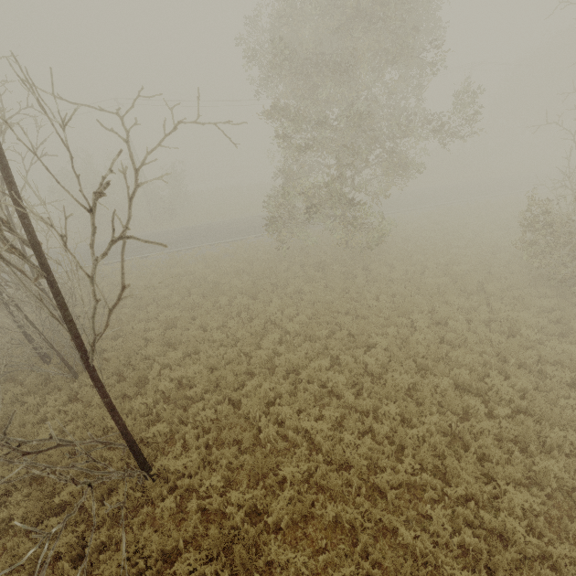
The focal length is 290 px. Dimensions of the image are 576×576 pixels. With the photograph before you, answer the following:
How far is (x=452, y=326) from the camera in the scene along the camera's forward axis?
35.8 ft

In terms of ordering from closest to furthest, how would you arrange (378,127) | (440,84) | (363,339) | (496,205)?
(363,339) → (378,127) → (496,205) → (440,84)

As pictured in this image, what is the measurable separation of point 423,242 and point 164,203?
2633 centimetres

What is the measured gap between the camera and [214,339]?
38.8 ft

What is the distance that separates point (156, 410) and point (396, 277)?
1176cm

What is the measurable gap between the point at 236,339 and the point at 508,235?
667 inches

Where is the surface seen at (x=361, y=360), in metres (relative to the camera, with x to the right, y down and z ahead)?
(2.44, 2.42, 9.75)

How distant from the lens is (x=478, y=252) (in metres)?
16.0

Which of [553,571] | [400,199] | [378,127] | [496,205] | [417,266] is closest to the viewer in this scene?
[553,571]

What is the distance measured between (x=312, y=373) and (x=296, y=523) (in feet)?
12.6

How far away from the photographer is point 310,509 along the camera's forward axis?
5.99m

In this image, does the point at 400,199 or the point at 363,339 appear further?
the point at 400,199

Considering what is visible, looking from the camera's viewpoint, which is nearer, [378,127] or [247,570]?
[247,570]

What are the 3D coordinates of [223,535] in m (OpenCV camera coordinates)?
(-1.29, 4.92, 5.83)

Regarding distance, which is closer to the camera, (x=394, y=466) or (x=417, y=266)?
(x=394, y=466)

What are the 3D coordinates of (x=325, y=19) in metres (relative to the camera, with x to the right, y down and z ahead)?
(1.56, -11.40, 12.40)

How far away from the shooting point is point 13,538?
6.39 m

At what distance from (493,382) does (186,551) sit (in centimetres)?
841

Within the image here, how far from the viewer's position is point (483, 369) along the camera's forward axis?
8.82m

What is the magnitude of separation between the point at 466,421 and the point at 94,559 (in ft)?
28.2

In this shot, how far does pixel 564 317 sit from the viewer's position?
10.2 meters

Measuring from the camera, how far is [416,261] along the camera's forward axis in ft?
54.5
